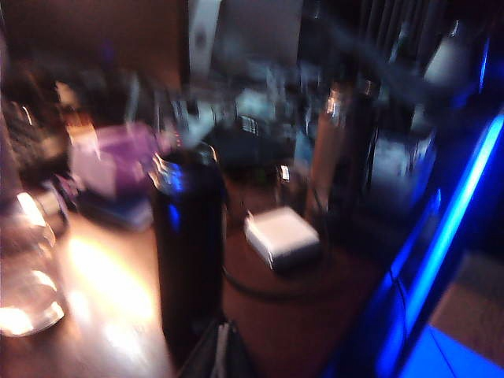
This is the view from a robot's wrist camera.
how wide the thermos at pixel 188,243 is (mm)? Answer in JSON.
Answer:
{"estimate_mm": 59}
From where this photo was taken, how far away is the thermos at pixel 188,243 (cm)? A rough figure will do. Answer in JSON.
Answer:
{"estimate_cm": 30}
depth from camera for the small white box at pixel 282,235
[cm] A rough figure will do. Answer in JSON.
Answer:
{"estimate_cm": 49}
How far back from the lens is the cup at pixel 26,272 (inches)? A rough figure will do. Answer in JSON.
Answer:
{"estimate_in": 13}
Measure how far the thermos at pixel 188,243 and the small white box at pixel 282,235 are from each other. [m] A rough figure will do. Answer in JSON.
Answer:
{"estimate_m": 0.20}
